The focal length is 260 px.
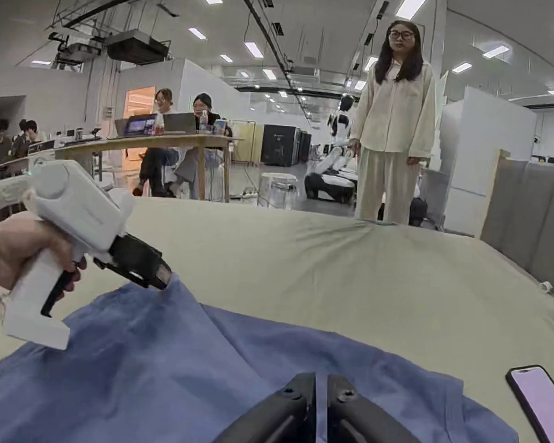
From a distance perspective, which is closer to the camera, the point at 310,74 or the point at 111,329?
the point at 111,329

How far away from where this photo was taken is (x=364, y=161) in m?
1.427

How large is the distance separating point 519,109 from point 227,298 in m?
3.419

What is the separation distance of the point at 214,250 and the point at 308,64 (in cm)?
836.9

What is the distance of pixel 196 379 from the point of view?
0.204 meters

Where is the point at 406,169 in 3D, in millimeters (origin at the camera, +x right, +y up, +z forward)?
(680, 302, 1271)

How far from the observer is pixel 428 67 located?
3.739ft

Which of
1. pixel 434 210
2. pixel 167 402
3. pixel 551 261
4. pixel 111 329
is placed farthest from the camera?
pixel 434 210

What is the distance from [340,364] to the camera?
9.23 inches

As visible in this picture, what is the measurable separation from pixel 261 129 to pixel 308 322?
7.824m

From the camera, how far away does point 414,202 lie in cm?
249.4

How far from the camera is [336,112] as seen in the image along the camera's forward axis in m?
3.352

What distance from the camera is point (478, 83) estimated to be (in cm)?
499.5

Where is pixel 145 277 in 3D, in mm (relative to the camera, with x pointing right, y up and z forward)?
(-175, -66, 311)

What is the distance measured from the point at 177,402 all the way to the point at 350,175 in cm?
386.5

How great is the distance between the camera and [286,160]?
7650 millimetres

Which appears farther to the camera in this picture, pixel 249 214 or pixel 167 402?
pixel 249 214

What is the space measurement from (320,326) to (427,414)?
6.94 inches

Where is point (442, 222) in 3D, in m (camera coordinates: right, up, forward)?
(1.853, 0.040, 2.538)

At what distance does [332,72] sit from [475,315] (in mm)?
8449

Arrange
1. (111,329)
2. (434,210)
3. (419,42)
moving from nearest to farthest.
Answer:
(111,329), (419,42), (434,210)

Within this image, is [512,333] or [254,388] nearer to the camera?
[254,388]

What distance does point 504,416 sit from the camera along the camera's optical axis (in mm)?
142
